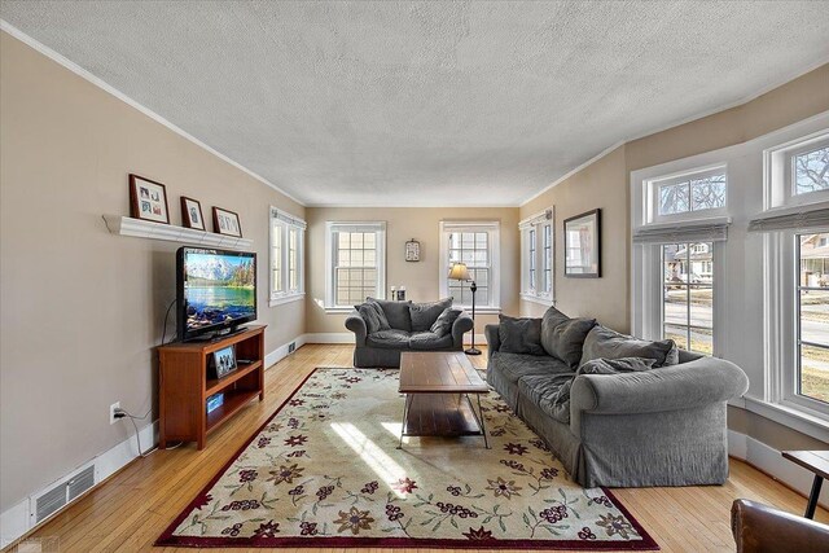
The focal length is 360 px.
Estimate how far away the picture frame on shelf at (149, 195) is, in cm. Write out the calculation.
Opposite edges: (129, 173), (169, 223)
Actual size ≈ 46.5 cm
Size in pixels = √((169 - 129)² + (223 - 173)²) = 64 px
Distance from the camera = focal length · actual size / size in pixels = 360 · 46.5 / 64 = 261.6 cm
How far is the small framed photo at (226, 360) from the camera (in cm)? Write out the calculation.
Opposite edges: (224, 347), (224, 376)
Actual size ≈ 24.3 cm
Size in pixels = 376 - 347 = 29 px
Distance from the camera = focal length · actual size / size in pixels = 360 · 24.3 / 29 = 301.7 cm
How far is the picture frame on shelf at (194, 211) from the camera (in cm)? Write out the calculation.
Opposite edges: (191, 197), (193, 229)
Actual size ≈ 27.5 cm
Size in pixels = √((193 - 191)² + (229 - 197)²) = 32 px
Distance from the camera = focal length · actual size / size in pixels = 360 · 27.5 / 32 = 309.4 cm
